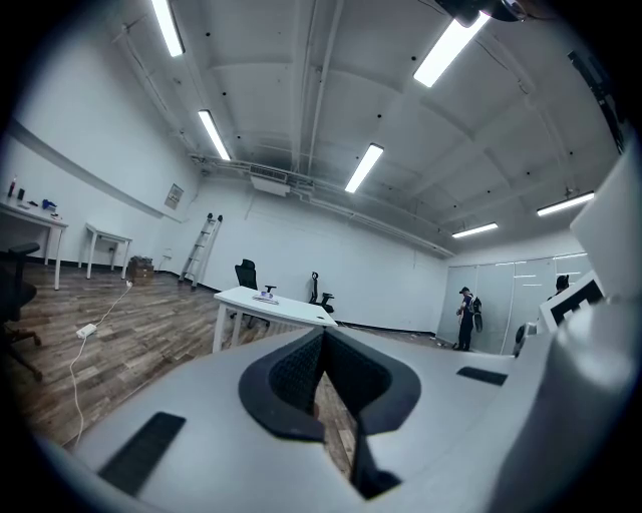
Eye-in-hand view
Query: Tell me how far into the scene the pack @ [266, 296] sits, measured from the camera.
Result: Approx. 1.2 m.
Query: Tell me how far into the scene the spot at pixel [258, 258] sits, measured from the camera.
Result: Approx. 3.6 m.
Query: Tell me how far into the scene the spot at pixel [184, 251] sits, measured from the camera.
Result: Approx. 3.2 m.
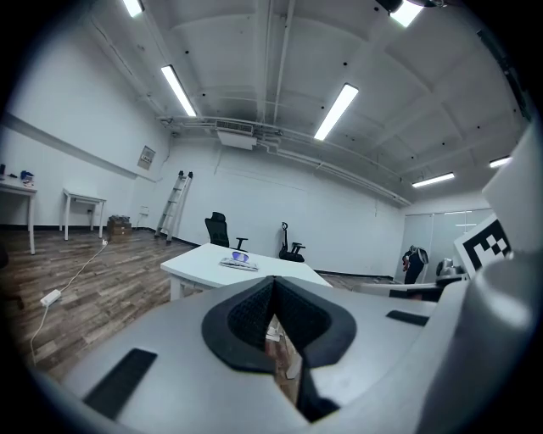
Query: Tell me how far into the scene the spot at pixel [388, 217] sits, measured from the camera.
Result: Approx. 3.5 m.
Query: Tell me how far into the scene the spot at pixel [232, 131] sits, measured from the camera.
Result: Approx. 2.6 m.
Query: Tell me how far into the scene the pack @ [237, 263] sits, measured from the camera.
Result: Approx. 0.7 m.
